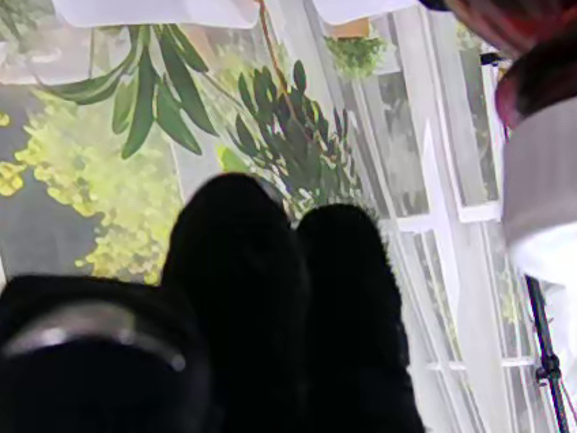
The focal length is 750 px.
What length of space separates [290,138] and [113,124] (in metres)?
0.284

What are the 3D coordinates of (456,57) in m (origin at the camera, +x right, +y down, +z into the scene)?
(0.275, -0.267, 1.370)

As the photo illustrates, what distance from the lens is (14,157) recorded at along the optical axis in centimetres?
52.7

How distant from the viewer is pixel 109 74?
2.041 ft

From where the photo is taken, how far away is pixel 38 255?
53.7 centimetres

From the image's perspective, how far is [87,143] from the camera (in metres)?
0.591

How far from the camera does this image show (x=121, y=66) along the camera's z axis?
0.633m

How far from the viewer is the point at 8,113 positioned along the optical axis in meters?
0.528

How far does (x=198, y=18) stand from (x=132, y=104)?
14.4cm

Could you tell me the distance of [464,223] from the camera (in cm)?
126.1

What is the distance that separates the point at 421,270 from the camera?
1.155 metres

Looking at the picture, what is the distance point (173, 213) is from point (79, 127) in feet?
0.408

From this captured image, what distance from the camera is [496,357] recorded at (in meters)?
1.273

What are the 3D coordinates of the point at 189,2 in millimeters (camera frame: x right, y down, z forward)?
(-99, -207, 733)

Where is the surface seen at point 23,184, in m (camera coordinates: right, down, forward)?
(-0.197, -0.025, 0.531)
